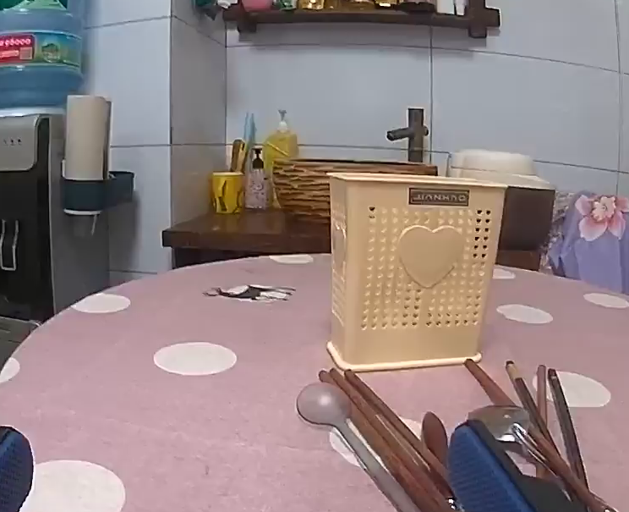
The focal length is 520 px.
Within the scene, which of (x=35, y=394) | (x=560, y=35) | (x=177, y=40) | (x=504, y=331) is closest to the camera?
(x=35, y=394)

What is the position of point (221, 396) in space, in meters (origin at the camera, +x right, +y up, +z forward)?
(-0.066, -0.102, 0.363)

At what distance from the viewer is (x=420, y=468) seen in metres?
0.271

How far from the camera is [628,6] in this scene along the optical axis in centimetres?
123.9

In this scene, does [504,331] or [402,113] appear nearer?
[504,331]

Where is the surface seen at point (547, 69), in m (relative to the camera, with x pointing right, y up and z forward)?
(0.685, 0.532, 1.326)

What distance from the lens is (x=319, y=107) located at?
1.435 metres

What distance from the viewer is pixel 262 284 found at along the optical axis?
66.4cm

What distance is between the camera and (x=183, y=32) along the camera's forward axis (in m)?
1.123

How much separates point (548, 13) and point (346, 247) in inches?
51.82

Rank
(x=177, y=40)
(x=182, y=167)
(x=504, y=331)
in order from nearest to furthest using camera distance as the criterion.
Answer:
1. (x=504, y=331)
2. (x=177, y=40)
3. (x=182, y=167)

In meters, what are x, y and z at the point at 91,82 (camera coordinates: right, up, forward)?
(-0.510, 0.415, 1.091)

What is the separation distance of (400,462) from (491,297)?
40.5 cm

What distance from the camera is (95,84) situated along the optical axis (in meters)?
1.091

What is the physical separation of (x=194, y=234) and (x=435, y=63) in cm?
83.5

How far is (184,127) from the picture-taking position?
116.8cm

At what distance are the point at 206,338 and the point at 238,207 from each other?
0.913 metres

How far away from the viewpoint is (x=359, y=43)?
138.4cm

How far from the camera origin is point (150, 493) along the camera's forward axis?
243mm

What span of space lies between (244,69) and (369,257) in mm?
1198

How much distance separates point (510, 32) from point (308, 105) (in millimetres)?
634

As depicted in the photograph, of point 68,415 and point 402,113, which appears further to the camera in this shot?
point 402,113

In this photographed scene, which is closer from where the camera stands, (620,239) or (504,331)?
(504,331)
